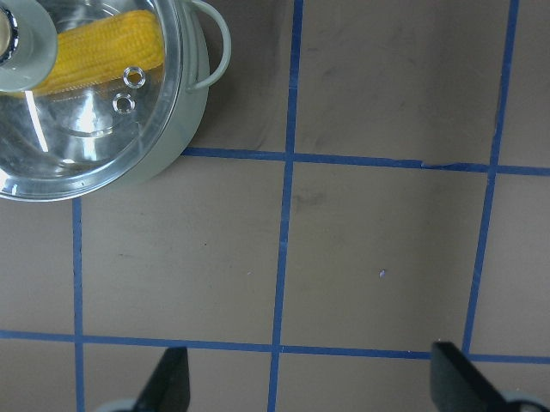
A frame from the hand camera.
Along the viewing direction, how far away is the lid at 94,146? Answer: Around 0.390 m.
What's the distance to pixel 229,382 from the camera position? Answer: Around 0.500 m.
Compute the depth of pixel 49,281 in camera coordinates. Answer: Around 0.476 m.
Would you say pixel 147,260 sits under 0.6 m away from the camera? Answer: Yes.
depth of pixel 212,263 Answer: Around 0.474 m.
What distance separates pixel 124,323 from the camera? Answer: Around 0.486 m.
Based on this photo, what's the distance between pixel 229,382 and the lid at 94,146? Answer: Around 0.325 m.
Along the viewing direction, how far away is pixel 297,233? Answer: Around 0.469 m.
